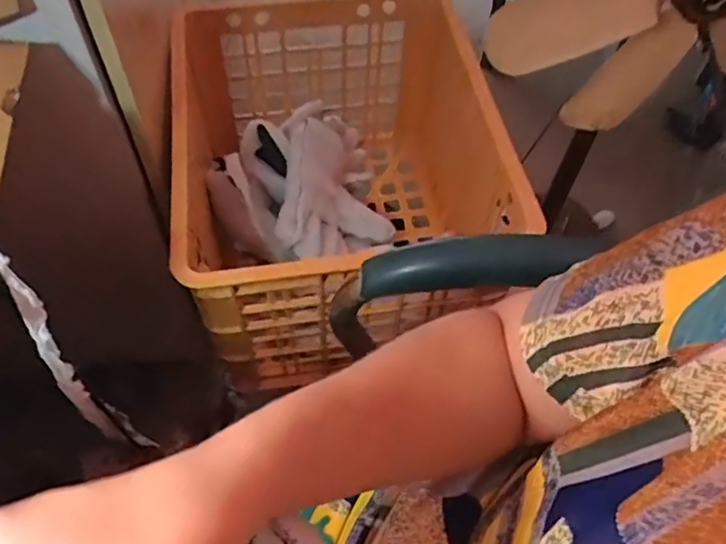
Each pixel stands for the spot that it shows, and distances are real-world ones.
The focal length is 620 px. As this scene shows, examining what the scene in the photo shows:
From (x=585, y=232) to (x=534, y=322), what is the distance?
110.3cm

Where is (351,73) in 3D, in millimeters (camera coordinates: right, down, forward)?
(-18, -299, 935)

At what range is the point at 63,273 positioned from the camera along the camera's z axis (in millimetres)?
953

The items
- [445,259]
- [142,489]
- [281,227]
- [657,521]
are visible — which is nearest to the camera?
[142,489]

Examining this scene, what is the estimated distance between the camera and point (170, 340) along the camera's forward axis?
105.1cm

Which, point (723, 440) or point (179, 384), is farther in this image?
point (179, 384)

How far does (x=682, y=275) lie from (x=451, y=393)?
0.115m

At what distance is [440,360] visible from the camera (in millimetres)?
317

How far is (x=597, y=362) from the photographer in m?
0.281

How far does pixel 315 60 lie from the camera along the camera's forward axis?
909 mm

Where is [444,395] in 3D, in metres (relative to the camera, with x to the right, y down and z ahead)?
(0.039, 0.060, 0.301)

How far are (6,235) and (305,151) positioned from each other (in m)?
0.464

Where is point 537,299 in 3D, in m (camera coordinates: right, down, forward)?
(0.092, 0.015, 0.331)

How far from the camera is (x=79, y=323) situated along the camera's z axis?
3.297 feet

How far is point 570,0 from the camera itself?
0.616m

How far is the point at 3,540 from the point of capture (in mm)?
175

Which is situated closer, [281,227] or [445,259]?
[445,259]

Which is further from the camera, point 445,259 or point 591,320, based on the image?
point 445,259

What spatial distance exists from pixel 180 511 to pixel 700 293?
0.200 metres

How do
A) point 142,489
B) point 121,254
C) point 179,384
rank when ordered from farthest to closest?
point 179,384
point 121,254
point 142,489

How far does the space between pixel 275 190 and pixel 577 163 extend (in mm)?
569

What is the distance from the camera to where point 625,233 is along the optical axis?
1368 mm

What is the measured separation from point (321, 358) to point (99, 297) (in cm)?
43.9
